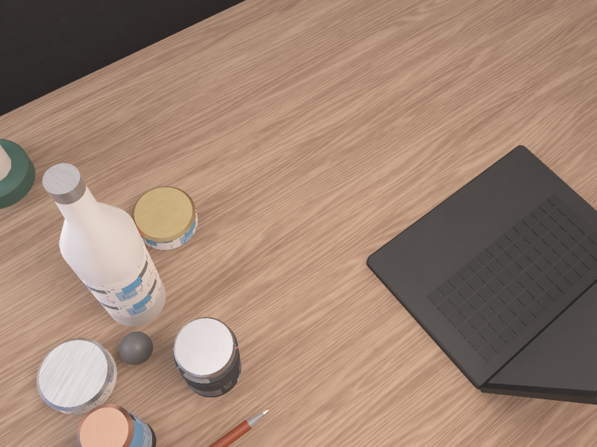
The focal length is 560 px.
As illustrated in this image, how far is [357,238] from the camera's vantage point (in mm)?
782

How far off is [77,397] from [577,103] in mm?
862

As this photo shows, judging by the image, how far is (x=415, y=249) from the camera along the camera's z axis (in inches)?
30.15

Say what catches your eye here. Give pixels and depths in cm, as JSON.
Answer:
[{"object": "jar", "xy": [207, 357], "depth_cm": 58.1}, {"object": "bottle", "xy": [105, 249], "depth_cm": 52.9}, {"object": "can", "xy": [76, 376], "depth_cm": 64.3}]

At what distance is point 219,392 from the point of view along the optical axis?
649mm

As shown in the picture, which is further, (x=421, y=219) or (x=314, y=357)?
(x=421, y=219)

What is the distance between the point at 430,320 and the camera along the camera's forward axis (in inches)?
28.39

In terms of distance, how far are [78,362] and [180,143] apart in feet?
1.144

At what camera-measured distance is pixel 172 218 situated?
0.740 metres

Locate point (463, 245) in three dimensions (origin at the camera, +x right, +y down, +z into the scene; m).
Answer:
(0.230, 0.031, 0.773)

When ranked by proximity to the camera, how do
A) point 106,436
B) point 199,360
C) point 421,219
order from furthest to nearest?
point 421,219, point 199,360, point 106,436

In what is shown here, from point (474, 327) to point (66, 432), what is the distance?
20.33 inches

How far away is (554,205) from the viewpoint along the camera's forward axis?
809mm

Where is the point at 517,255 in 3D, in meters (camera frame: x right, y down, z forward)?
(0.303, 0.044, 0.769)

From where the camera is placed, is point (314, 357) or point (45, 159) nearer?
point (314, 357)

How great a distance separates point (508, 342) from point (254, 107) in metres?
0.503

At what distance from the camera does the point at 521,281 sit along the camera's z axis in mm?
752

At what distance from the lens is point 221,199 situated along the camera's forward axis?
0.798 meters
